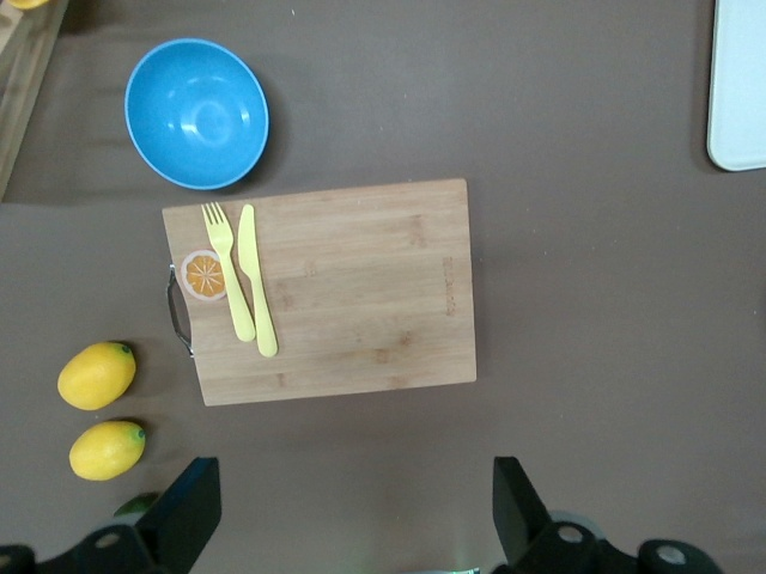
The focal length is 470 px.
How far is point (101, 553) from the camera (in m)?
0.099
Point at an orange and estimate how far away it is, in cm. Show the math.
Pixel: (200, 268)
Edges: (195, 251), (208, 301)
Apparent size = √((208 - 195)² + (301 - 251)²) = 52 px
Actual size ≈ 5.7 cm
Depth = focal length · actual size / apparent size = 470 · 5.7 / 52 = 51.5 cm
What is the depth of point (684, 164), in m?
0.506
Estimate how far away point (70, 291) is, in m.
0.529
